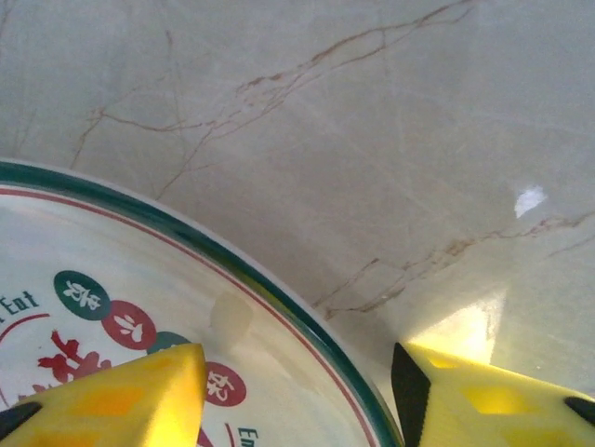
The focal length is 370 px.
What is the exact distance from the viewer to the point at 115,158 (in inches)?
3.32

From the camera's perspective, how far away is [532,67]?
61mm

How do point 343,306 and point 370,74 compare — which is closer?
point 370,74

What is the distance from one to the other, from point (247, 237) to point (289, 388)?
4.6 centimetres

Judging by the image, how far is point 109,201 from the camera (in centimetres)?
8.9

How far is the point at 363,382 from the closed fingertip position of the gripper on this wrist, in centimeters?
1.7

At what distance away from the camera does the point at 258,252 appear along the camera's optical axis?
0.285 feet

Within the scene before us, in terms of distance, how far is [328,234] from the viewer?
8.1cm

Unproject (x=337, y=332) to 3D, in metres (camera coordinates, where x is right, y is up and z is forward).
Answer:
(0.011, -0.027, 0.091)

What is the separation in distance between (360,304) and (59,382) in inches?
4.49

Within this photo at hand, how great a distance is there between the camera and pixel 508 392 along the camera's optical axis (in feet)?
0.22

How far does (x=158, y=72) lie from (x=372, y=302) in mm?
68

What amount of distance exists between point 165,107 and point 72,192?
3.5cm

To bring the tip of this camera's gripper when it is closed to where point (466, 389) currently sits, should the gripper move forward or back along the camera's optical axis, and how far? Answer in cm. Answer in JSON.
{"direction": "back", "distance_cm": 2.3}

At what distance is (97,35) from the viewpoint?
0.07 meters

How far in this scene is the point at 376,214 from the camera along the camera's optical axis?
0.253ft

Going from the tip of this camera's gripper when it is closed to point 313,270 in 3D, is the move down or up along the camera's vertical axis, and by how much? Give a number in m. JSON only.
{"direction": "up", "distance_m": 0.024}

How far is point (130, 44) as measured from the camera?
0.239 ft

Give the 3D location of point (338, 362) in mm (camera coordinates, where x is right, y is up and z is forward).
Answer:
(12, -35, 92)

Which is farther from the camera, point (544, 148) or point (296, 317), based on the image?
point (296, 317)

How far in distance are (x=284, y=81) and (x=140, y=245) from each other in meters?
0.05

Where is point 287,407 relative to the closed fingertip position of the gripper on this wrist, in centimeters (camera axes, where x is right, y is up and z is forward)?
(-0.3, -1.7, 1.1)

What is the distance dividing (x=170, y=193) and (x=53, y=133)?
3.1 cm

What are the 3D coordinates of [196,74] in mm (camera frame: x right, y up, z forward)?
(-19, 30, 73)

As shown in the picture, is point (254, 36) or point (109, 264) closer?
point (254, 36)
